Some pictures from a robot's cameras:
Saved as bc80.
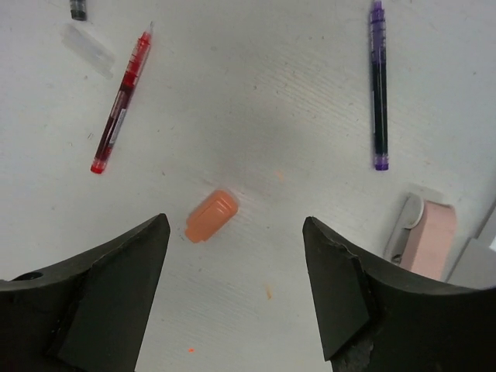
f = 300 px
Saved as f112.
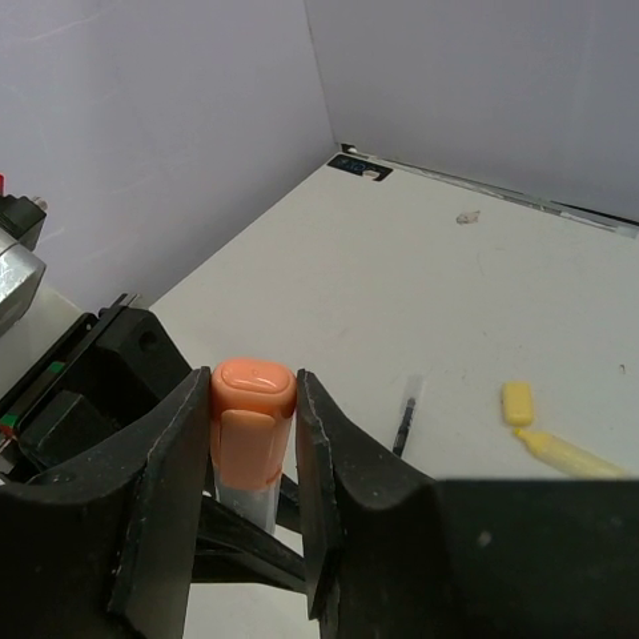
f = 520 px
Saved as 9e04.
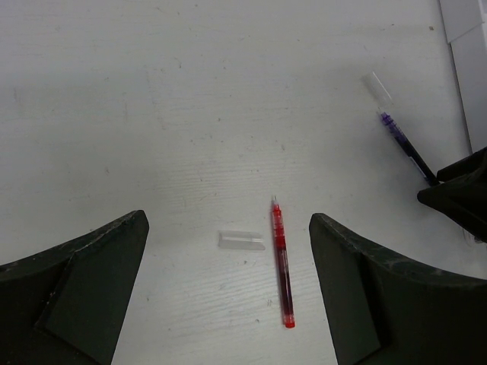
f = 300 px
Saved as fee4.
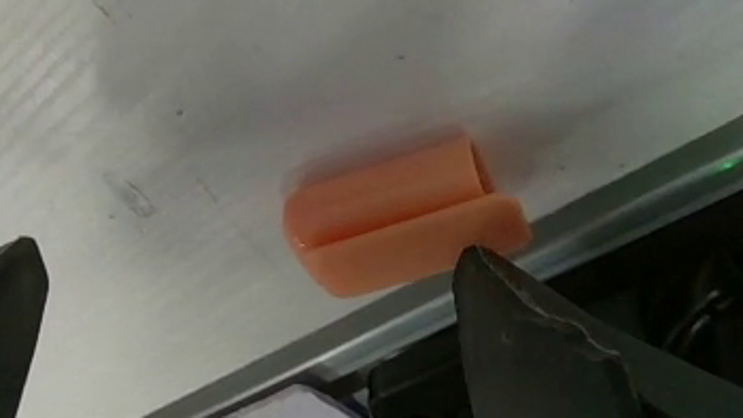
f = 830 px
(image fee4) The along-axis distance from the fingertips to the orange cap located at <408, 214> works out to 9 mm.
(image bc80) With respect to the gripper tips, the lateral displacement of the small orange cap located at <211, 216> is 24 mm to the left.
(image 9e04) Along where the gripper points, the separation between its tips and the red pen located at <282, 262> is 41 mm.
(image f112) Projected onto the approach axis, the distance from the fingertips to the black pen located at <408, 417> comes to 170 mm.
